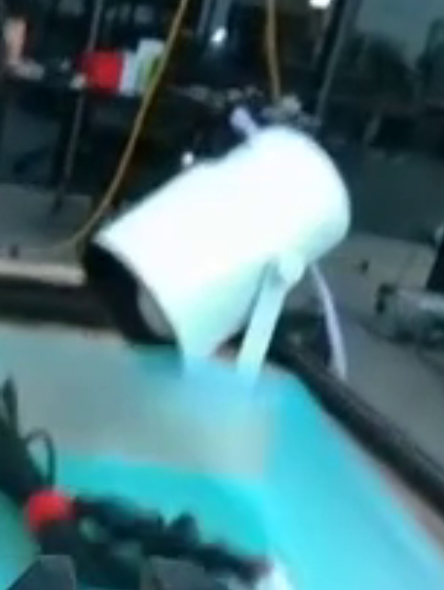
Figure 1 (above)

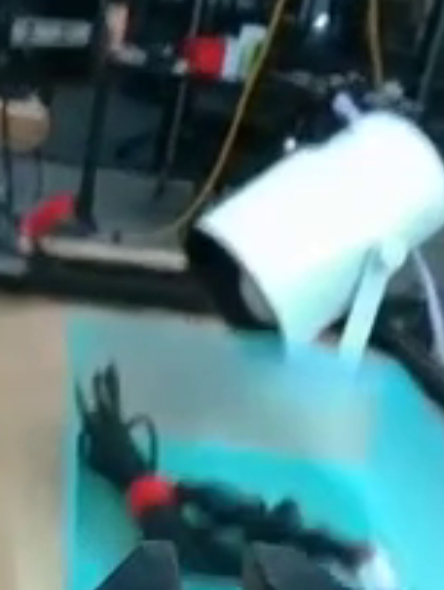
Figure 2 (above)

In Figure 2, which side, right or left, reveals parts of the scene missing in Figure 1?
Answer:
Left
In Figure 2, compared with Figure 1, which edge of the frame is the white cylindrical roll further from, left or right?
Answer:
Left
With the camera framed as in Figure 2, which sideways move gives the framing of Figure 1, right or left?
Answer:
Right
